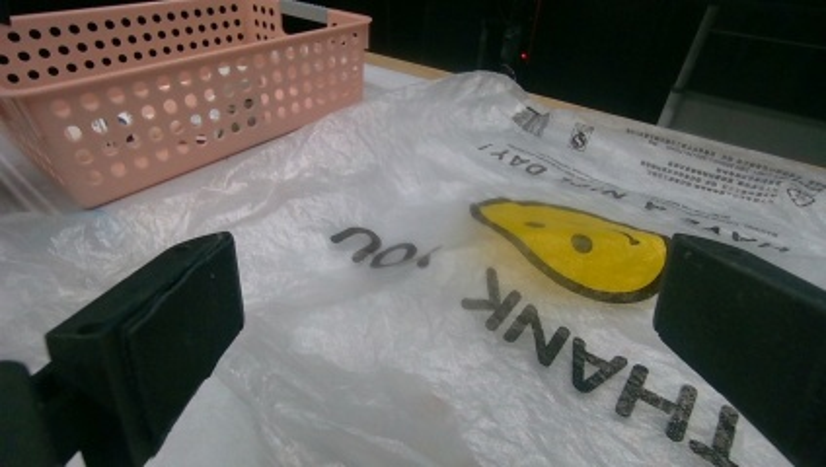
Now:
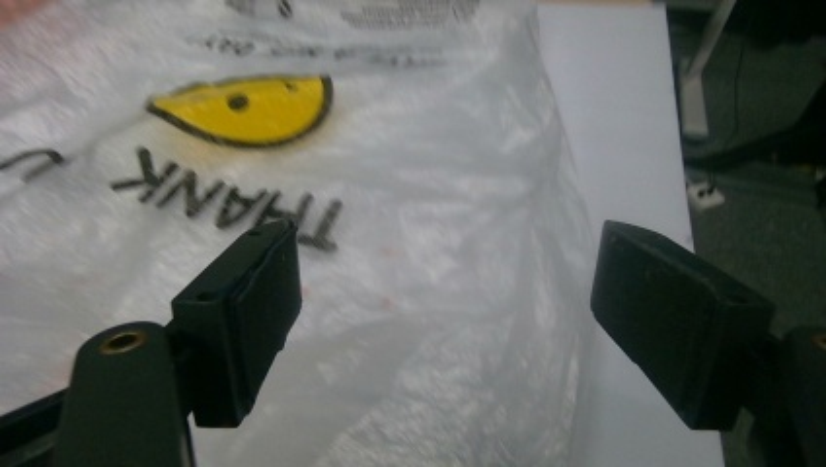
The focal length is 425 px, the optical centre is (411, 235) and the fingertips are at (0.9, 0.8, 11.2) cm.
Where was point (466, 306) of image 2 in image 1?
out of view
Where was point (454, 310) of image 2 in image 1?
out of view
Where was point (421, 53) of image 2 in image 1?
[749, 230]
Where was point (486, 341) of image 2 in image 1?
out of view
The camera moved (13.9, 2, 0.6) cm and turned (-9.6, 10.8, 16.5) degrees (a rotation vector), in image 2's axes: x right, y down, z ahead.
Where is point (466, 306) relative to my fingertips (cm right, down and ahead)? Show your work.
Same point in image 1: out of view, so can't triangulate
Estimated depth: about 15.9 cm
Right of the camera = (x - centre x) * depth / focal length = (466 - 411) * 15.9 / 425 = 2.1 cm
Down from the camera = (y - centre y) * depth / focal length = (306 - 235) * 15.9 / 425 = 2.7 cm
From the fingertips = (right, down, depth) - fingertips = (2.1, 2.7, 15.9) - (0.9, 0.8, 11.2) = (1.2, 1.9, 4.7) cm
If I closed now, would that point be between the fingertips? no
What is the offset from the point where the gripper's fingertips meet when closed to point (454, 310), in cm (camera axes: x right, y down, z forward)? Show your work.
Same point in image 1: out of view, so can't triangulate
Estimated depth: about 15.9 cm
Right of the camera = (x - centre x) * depth / focal length = (454 - 411) * 15.9 / 425 = 1.6 cm
Down from the camera = (y - centre y) * depth / focal length = (310 - 235) * 15.9 / 425 = 2.8 cm
From the fingertips = (right, down, depth) - fingertips = (1.6, 2.8, 15.9) - (0.9, 0.8, 11.2) = (0.7, 2.0, 4.7) cm
If I closed now, would that point be between the fingertips? no
